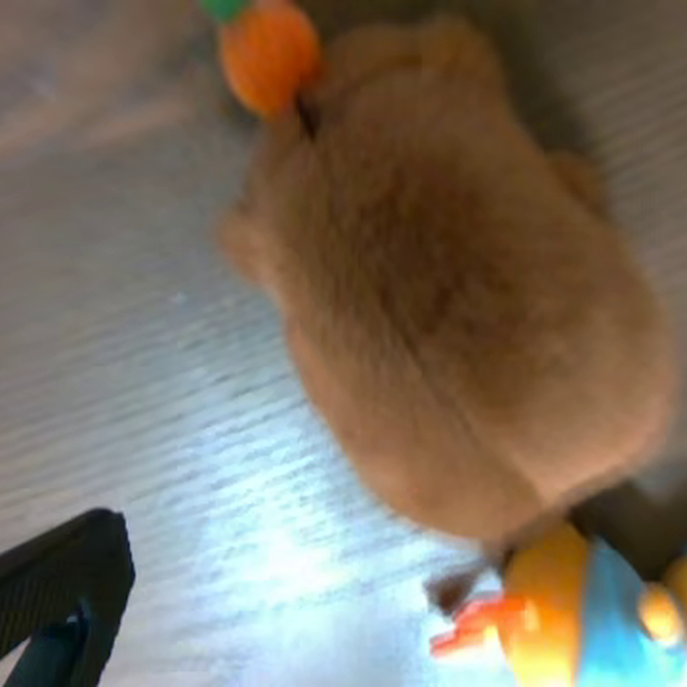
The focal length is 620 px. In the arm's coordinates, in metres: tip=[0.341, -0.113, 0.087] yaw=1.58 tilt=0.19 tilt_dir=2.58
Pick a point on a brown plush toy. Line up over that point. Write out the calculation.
Brown plush toy: at (418, 231)
Spot straight below the gripper: (401, 485)
Error right in the picture ≈ 0.003 m
Error up in the picture ≈ 0.048 m
Picture right, in the arm's axes = (cos(yaw), sin(yaw)) = (cos(1.58), sin(1.58)) = (-0.009, 1.000)
Picture up, in the arm's axes = (-sin(yaw), cos(yaw)) = (-1.000, -0.009)
Move = error right × picture right + error up × picture up = 0.003 × (-0.009, 1.000) + 0.048 × (-1.000, -0.009) = (-0.048, 0.003) m
Goal = tip + move = (0.341, -0.113) + (-0.048, 0.003) = (0.293, -0.110) m
Length of the move = √((-0.048)² + 0.003²) = 0.048 m
Lined up before the move (within 0.02 m)? 0.048 ≥ 0.02, so no
